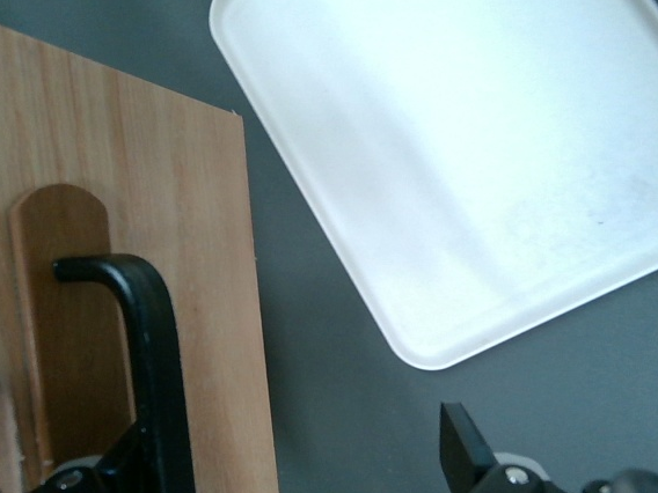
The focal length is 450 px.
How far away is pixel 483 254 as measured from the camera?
34.3 cm

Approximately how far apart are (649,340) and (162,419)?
330mm

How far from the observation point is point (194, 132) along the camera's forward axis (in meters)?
0.213

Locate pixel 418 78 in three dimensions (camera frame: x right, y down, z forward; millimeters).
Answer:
(70, -132, 352)

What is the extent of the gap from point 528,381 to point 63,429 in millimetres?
319

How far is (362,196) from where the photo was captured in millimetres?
378

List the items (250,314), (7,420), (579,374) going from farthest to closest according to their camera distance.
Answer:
(579,374) > (250,314) > (7,420)

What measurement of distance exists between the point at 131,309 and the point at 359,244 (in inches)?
10.82

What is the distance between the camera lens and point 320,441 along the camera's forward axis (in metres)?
0.421

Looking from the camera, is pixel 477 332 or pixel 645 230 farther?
pixel 477 332

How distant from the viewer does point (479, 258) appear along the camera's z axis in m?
0.345

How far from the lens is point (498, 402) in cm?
35.1

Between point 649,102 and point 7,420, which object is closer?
point 7,420

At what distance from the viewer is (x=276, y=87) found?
402 millimetres

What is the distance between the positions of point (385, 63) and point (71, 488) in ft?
1.146

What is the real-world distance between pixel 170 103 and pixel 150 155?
0.031 m

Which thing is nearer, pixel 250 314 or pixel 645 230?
pixel 250 314

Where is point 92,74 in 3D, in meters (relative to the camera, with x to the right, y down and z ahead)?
(-0.088, -0.064, 0.166)

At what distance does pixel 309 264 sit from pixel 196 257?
21.3 cm

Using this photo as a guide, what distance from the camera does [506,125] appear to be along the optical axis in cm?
33.0

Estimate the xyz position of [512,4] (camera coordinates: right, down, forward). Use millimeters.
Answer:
(132, -175, 322)

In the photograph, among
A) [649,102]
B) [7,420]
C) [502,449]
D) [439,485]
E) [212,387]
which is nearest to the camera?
[7,420]

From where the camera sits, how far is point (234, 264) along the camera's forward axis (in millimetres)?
226
